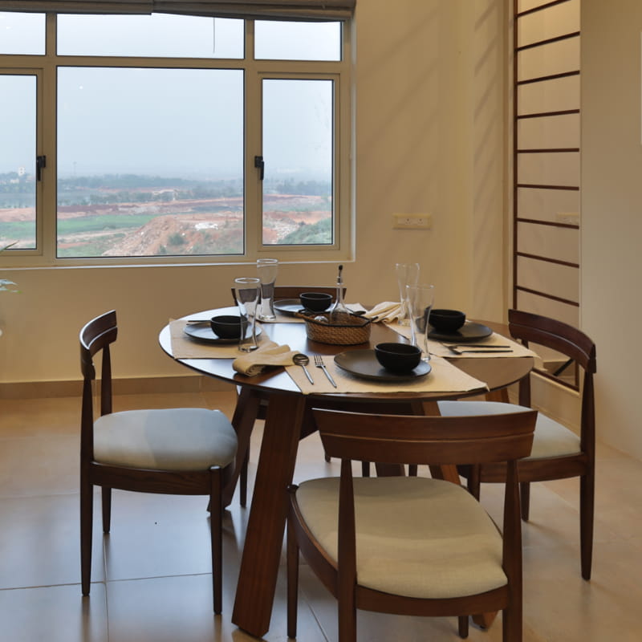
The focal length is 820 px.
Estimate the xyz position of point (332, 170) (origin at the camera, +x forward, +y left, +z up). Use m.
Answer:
(5.00, -0.07, 0.92)

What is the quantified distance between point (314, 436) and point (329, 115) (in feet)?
6.69

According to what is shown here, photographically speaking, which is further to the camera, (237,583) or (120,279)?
(120,279)

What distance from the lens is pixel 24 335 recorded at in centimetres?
459

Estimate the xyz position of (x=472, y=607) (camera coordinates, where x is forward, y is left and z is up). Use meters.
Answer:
(1.63, -0.30, -0.57)

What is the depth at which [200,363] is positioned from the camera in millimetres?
2250

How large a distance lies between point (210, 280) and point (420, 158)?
4.76 feet

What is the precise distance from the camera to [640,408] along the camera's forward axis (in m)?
3.55

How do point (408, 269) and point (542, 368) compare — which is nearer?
point (408, 269)

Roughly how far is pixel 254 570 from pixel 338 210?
3.09m

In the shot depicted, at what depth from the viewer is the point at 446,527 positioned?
71.2 inches

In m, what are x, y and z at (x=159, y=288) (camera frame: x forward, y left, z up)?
(4.70, 0.93, 0.19)

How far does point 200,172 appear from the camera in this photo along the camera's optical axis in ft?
16.0

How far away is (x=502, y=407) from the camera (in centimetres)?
271

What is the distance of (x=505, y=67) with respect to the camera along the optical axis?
4684mm

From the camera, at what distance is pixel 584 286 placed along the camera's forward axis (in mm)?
3887

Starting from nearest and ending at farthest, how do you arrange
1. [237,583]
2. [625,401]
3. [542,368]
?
[237,583] → [625,401] → [542,368]

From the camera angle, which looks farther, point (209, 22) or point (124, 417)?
point (209, 22)

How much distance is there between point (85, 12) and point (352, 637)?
394 cm

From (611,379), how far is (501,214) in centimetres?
141

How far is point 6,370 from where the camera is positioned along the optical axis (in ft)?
15.1

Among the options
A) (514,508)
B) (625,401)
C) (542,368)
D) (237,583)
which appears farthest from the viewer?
(542,368)

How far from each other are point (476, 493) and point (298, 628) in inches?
24.5
